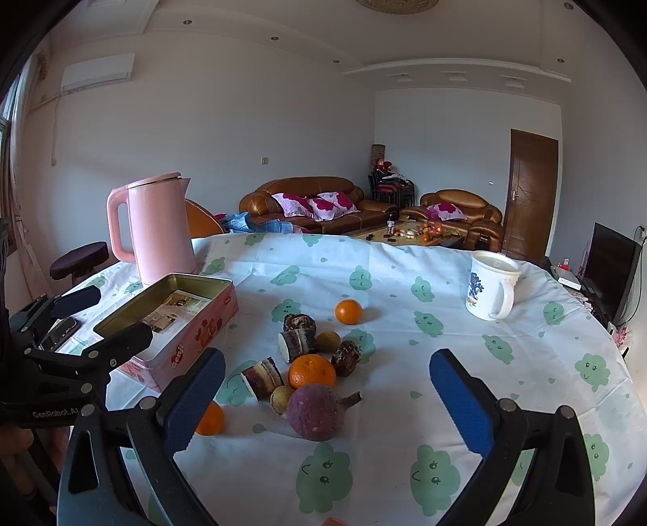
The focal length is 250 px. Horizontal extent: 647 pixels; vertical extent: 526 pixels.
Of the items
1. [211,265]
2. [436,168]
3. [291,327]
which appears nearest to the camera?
[291,327]

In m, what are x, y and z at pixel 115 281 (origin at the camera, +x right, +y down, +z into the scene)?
(-0.499, 0.006, 0.429)

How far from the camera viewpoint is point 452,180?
11.907 feet

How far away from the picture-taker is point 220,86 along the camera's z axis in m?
1.993

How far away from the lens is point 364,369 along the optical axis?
0.270m

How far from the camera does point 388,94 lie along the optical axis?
3.754 meters

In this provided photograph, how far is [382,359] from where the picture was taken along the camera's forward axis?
0.285m

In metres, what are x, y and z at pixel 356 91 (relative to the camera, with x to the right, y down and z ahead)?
(0.551, -3.407, 3.548)

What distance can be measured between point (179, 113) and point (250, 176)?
3.911ft

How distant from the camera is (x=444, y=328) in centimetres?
33.9

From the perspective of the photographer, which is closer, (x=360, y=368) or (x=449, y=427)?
(x=449, y=427)

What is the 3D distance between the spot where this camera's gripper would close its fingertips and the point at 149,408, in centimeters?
9.3

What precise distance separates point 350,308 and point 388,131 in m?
4.828

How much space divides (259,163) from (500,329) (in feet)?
10.098

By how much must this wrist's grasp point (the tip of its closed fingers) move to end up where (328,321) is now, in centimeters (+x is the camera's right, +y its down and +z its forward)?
(0.2, 2.6, 23.2)

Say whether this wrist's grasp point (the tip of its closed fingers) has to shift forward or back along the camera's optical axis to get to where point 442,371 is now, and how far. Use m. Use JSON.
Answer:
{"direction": "back", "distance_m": 0.034}

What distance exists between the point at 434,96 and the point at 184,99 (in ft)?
13.034

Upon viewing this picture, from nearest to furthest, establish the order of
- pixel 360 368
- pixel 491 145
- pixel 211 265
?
pixel 360 368 < pixel 211 265 < pixel 491 145

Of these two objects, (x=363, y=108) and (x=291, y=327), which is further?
(x=363, y=108)

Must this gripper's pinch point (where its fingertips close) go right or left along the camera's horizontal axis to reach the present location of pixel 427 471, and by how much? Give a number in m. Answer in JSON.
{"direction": "right", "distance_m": 0.083}

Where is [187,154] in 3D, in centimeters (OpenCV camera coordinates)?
(-146.2, -130.3, 206.4)

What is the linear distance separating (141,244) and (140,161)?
2.224 metres

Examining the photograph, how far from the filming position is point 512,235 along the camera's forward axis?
322.1 cm

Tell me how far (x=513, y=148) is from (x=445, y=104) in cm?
139.5

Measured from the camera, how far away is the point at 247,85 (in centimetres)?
222.0

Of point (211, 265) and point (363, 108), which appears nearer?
point (211, 265)

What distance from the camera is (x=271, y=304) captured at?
40.0cm
